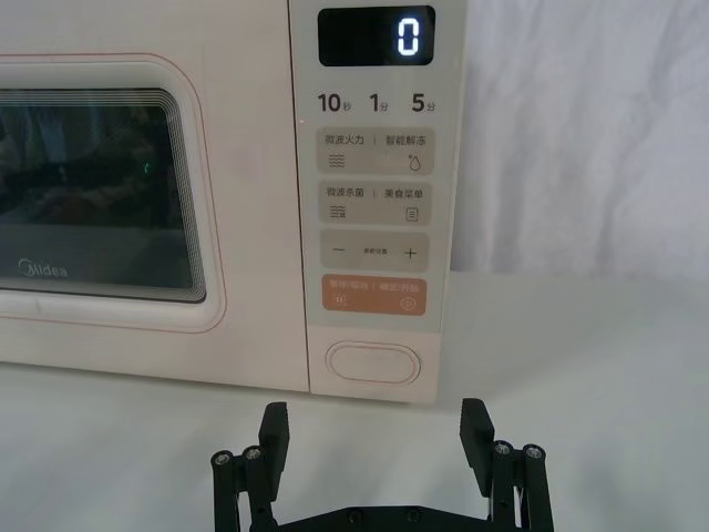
Measured from the camera, the control panel at x=376, y=212 is 9 inches away.
Relative to the camera, the surface at x=495, y=206 is deeper than the surface at x=343, y=150 by 12 inches.
In this image, the depth of the surface at x=302, y=473 is roughly 10 inches.
The photo places the surface at x=108, y=346 at a depth of 12 inches.
